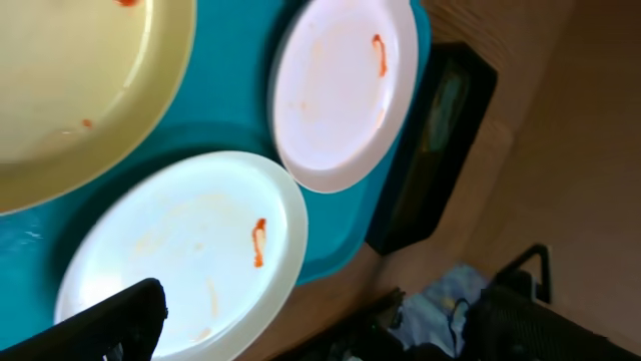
For the next grasp on the tray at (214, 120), shift left or shift right? Tell me briefly.
=> For the tray, it's left.
Along the gripper's forward direction, how far do the fingertips have left to the tray? Tell me briefly.
=> I'd say 143 mm.
In the gripper's frame of reference, is the tray up or down from the jaws' axis, and how much? Tell me briefly.
=> A correction of 12 mm up.
